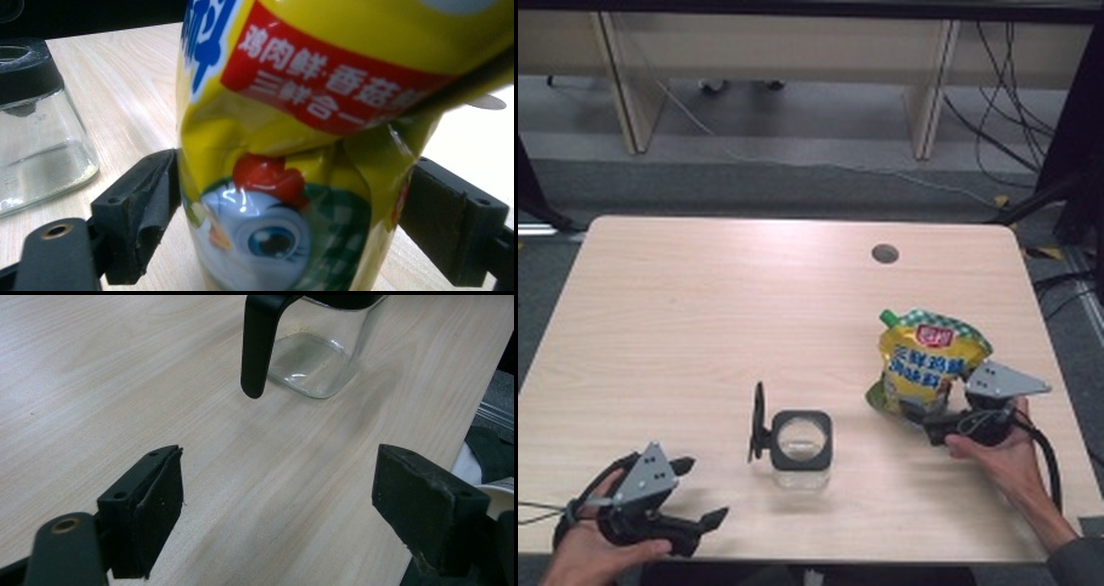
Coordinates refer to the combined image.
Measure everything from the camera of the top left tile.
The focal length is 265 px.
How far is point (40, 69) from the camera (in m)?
0.133
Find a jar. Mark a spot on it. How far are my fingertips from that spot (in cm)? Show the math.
Where the fingertips would meet: at (277, 160), depth ≈ 11.2 cm
Jar: at (37, 140), depth ≈ 14.7 cm
Ahead = object depth − fingertip depth = 14.7 − 11.2 = 3.5 cm
Right of the fingertips ≈ -13.2 cm
Down from the fingertips ≈ -1.0 cm
Total distance = √(ahead² + right² + down²) = √(3.5² + (-13.2)² + (-1.0)²) = 13.7 cm
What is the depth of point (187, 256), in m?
0.137
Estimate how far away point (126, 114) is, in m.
0.256
